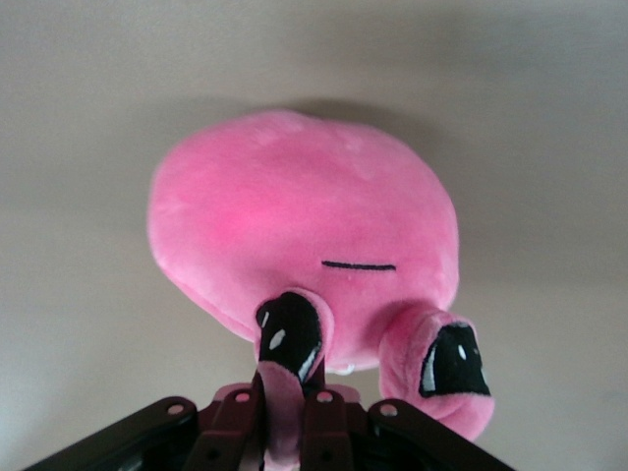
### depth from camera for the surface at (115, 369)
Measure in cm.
~43.5 cm

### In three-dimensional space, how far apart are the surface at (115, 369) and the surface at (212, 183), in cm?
~32.3 cm

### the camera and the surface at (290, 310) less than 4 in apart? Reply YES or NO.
NO

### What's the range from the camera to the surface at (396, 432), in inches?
~3.9 in

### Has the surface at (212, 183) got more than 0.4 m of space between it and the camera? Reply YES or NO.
NO

